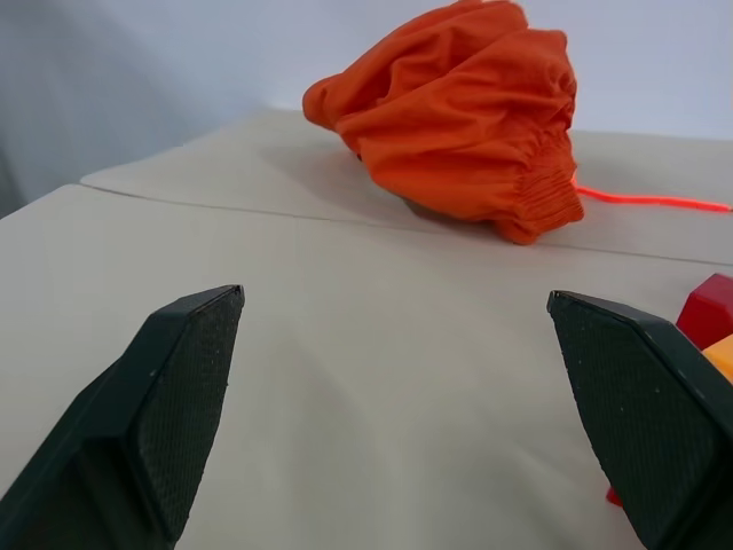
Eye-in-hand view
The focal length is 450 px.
distance from camera to pixel [559, 80]?
[A] 52.3 cm [B] 14.6 cm [C] 27.7 cm [D] 98.8 cm

C

whats closer to the camera pixel [525, 229] or pixel [211, 386]
[A] pixel [211, 386] [B] pixel [525, 229]

A

Tell me the distance between pixel [475, 182] and pixel [228, 359].
[A] 11.7 cm [B] 22.6 cm

B

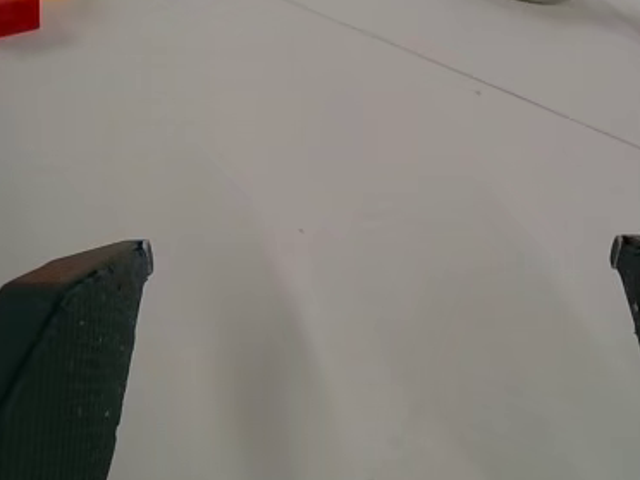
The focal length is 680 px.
distance from camera to pixel [350, 313]?
[A] 19.8 cm [B] 42.7 cm

A

whats closer to the camera pixel [35, 391] or pixel [628, 276]
[A] pixel [35, 391] [B] pixel [628, 276]

A

Tell me the distance between pixel [35, 391] and pixel [398, 389].
[A] 12.6 cm [B] 23.1 cm [C] 42.3 cm

A

